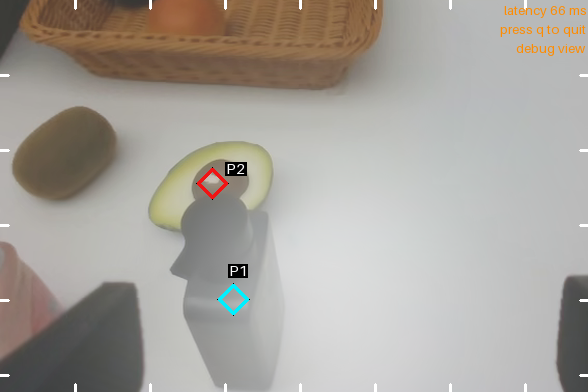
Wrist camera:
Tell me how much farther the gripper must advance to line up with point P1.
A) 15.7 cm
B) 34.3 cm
A

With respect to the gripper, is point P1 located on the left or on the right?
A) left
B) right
A

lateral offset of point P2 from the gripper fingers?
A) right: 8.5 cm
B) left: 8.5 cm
B

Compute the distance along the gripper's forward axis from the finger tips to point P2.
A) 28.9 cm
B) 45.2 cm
A

